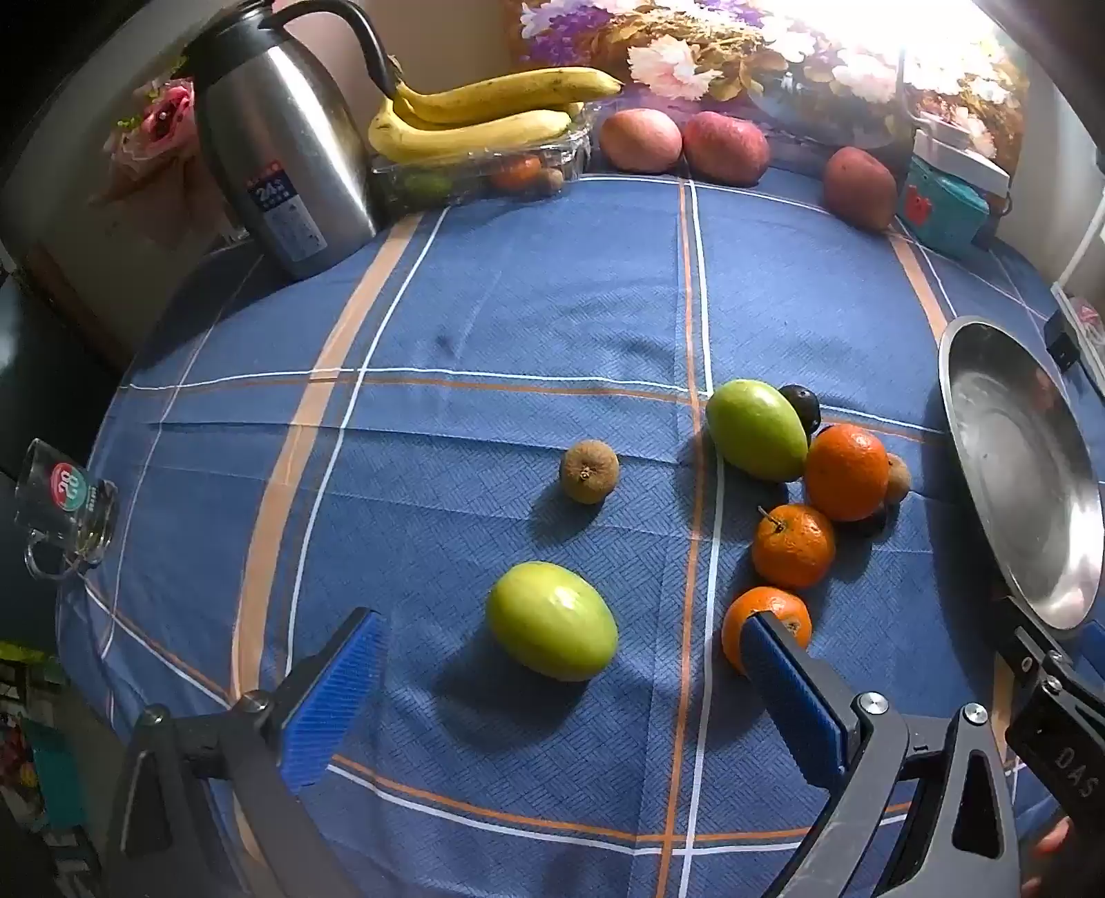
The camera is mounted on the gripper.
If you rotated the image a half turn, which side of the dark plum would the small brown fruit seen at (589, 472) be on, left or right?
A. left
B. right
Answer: B. right
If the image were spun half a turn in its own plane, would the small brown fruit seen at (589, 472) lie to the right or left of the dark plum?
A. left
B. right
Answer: B. right
